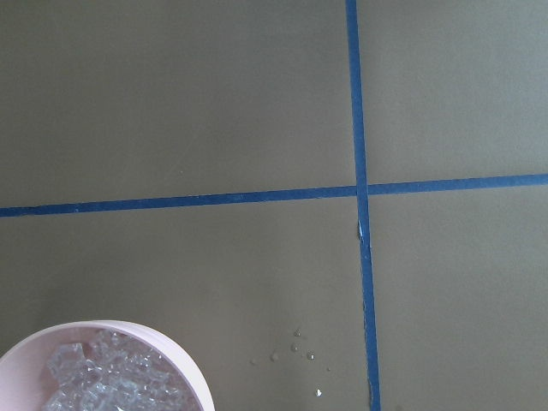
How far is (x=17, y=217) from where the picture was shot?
414 mm

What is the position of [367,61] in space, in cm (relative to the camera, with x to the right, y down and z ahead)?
(9.1, -14.0, 38.7)

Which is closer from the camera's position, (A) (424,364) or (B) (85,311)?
(A) (424,364)

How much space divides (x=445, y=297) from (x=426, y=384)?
8.4 cm

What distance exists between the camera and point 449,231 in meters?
0.376

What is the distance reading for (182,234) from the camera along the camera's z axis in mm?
398

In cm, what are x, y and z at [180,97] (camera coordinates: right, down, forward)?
(-9.6, -10.9, 40.2)

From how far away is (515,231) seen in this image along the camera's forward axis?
371mm

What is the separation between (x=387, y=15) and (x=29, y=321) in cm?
47.7

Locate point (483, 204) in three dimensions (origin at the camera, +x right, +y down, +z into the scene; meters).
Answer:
(0.197, 0.000, 0.374)

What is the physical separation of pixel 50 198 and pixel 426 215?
38.0 centimetres

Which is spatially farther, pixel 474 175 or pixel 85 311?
pixel 85 311

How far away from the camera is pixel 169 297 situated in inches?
15.63

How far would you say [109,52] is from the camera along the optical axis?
41.1 cm

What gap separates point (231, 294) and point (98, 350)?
0.129 meters

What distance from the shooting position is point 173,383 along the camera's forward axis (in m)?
0.353

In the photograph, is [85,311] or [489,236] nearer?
[489,236]

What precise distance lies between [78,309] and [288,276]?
0.219 m

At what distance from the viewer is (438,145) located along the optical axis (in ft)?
1.243

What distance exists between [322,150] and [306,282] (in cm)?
13.0

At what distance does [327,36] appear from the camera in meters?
0.391
